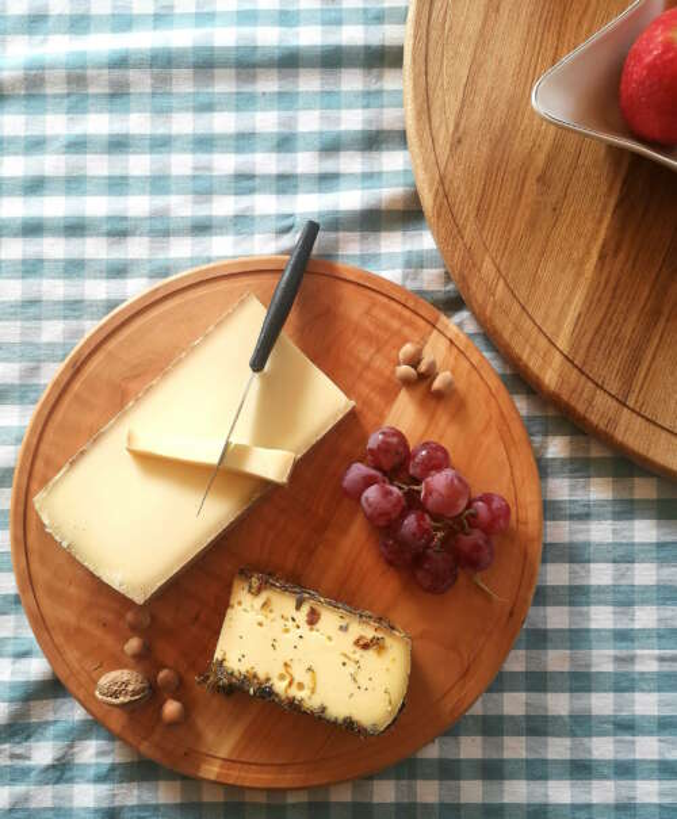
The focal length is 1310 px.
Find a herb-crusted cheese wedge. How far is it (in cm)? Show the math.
Location: (312, 654)
Opposite edges: (225, 622), (404, 692)
Size in the image = √((404 - 225)² + (692 - 622)²) = 192 px
Actual size ≈ 10.5 cm
Distance = focal length · actual size / size in the image = 1310 · 10.5 / 192 = 71.6 cm
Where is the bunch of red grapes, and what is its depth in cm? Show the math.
Location: (425, 509)
Opposite edges: (367, 441), (485, 588)
Size in the image = √((485 - 367)² + (588 - 441)²) = 189 px
Actual size ≈ 10.3 cm
Distance = focal length · actual size / size in the image = 1310 · 10.3 / 189 = 71.4 cm
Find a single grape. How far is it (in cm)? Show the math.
Location: (446, 493)
Opposite edges: (421, 500), (469, 488)
Size in the image = √((469 - 421)² + (500 - 488)²) = 49 px
Actual size ≈ 2.6 cm
Distance = focal length · actual size / size in the image = 1310 · 2.6 / 49 = 69.5 cm
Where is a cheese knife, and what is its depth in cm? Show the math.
Location: (271, 328)
Opposite edges: (198, 515), (314, 222)
Size in the image = √((314 - 198)² + (515 - 222)²) = 315 px
Actual size ≈ 17.7 cm
Distance = focal length · actual size / size in the image = 1310 · 17.7 / 315 = 73.6 cm
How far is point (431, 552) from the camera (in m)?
0.716
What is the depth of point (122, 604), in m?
0.746
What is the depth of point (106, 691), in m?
0.726
